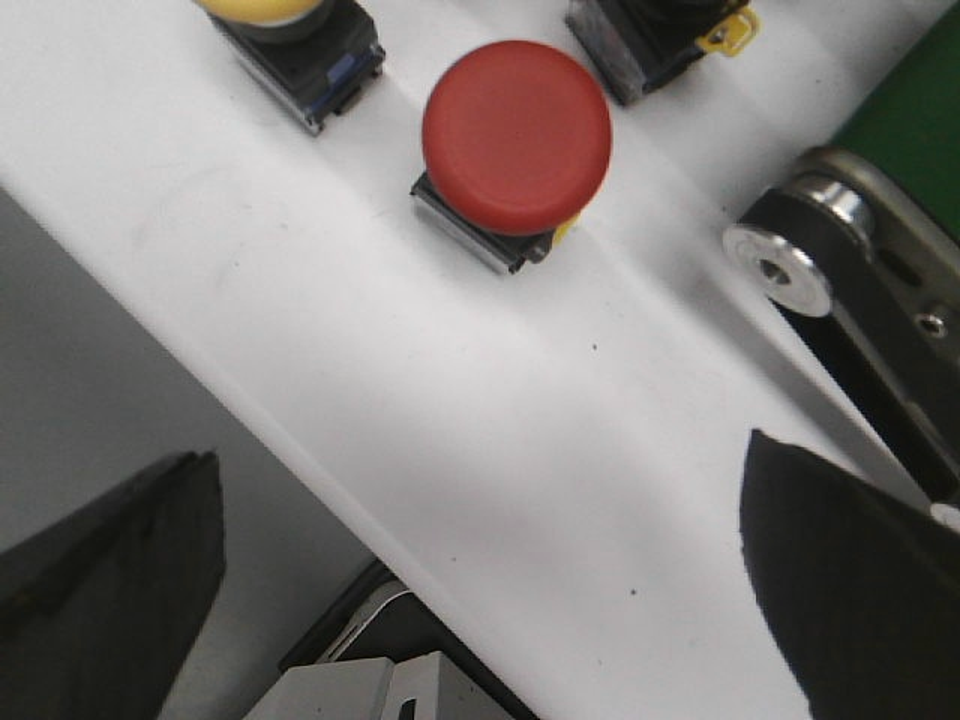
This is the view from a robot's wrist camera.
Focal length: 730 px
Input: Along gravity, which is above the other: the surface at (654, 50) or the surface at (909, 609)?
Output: The surface at (909, 609).
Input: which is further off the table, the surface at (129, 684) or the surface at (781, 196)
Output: The surface at (129, 684).
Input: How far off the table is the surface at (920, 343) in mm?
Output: 63 mm.
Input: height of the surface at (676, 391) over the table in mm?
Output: 0 mm.
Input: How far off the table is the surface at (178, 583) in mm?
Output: 123 mm.
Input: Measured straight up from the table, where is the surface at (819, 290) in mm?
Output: 67 mm.
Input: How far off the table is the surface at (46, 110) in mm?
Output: 0 mm.
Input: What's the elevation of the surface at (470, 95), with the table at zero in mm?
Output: 73 mm.
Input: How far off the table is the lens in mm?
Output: 216 mm.
